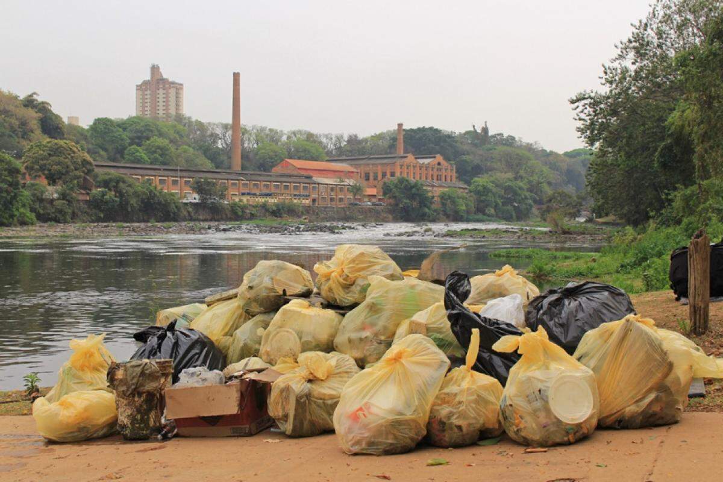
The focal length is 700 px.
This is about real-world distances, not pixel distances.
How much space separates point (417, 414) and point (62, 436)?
234 centimetres

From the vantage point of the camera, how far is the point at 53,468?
12.5 feet

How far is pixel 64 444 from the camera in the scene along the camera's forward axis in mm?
4422

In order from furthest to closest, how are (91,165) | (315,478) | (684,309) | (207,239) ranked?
(91,165) → (207,239) → (684,309) → (315,478)

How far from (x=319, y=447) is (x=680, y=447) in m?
1.86

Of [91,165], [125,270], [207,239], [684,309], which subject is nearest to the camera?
[684,309]

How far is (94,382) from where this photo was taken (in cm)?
489

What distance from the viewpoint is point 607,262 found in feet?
56.4

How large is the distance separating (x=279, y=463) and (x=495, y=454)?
1102 mm

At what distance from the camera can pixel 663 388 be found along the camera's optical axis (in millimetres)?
3699

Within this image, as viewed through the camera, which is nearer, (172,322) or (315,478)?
(315,478)

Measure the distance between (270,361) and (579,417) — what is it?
2354mm

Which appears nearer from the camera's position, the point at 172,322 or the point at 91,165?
the point at 172,322

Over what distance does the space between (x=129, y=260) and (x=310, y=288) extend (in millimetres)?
17358

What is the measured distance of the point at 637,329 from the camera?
12.4 feet

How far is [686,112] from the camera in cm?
1798

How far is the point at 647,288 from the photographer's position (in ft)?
33.9

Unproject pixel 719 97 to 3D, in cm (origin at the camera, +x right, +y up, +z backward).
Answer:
(828, 332, -1625)

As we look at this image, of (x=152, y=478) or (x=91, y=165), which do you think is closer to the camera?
(x=152, y=478)

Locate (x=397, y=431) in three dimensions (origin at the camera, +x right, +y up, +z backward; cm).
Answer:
(19, -98, -362)

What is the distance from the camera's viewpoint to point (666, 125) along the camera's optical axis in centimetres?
2081

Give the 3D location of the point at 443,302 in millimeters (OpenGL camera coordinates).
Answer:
(571, -432, -4914)

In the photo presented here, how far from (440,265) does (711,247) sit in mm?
13935
